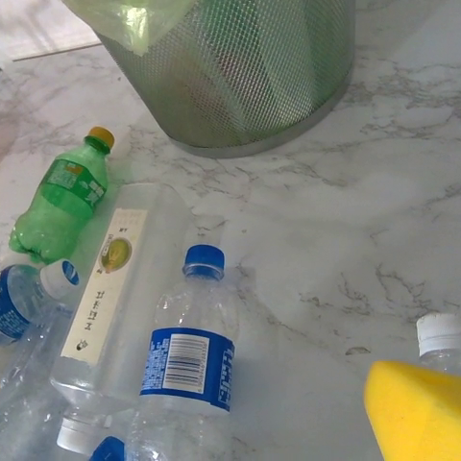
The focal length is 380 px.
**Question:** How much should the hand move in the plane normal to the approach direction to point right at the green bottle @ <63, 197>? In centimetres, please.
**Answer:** left 11 centimetres / down 5 centimetres

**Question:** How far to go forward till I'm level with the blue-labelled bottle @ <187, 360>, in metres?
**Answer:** 0.10 metres

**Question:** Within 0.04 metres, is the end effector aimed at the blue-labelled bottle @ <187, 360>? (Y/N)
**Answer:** N

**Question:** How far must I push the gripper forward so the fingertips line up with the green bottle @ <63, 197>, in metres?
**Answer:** 0.27 metres

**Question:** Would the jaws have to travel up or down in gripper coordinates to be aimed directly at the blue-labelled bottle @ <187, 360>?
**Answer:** down

